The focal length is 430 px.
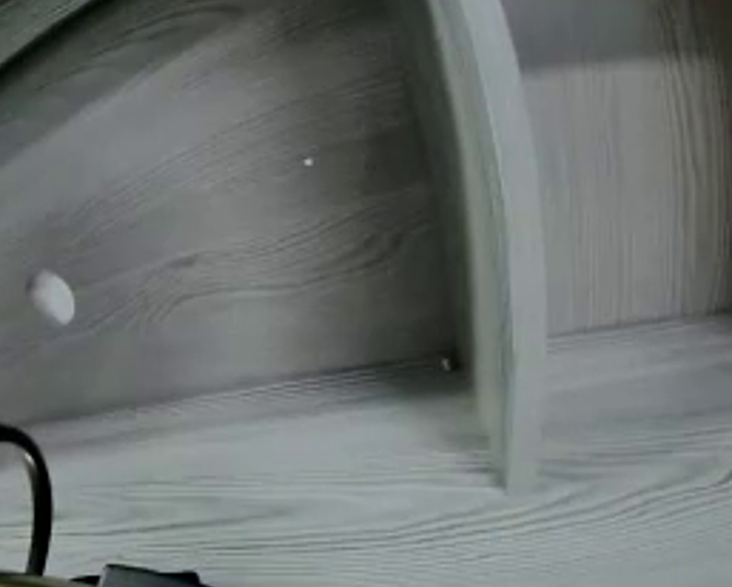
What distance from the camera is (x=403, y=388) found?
0.260 metres

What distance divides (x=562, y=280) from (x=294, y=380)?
180 millimetres

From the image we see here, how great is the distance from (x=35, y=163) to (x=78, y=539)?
25.2 cm

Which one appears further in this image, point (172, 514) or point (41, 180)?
point (41, 180)

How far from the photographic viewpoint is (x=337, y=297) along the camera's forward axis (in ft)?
0.909

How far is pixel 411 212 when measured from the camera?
0.263 m

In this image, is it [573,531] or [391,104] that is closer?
[573,531]

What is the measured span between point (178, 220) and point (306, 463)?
0.169m

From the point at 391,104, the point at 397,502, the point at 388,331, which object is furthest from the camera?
the point at 388,331

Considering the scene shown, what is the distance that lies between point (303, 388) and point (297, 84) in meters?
0.182

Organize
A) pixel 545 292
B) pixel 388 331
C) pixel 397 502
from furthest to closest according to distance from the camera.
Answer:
pixel 388 331, pixel 397 502, pixel 545 292

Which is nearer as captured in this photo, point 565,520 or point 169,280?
point 565,520

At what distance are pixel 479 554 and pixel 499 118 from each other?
5.56 inches

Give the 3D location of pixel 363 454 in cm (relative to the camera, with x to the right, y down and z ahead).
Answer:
(0.2, 7.8, 21.0)

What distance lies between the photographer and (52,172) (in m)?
0.243

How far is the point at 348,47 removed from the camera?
0.763ft

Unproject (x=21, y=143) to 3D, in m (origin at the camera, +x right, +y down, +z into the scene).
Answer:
(-0.218, -0.119, 0.234)

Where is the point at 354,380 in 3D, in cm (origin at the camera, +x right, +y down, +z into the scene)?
(-0.6, 5.4, 27.8)

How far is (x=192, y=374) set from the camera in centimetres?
29.3

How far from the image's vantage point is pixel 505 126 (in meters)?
0.128

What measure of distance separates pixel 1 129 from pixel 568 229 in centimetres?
36.4

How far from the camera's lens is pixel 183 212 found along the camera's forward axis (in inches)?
10.18

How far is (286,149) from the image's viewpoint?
249 mm
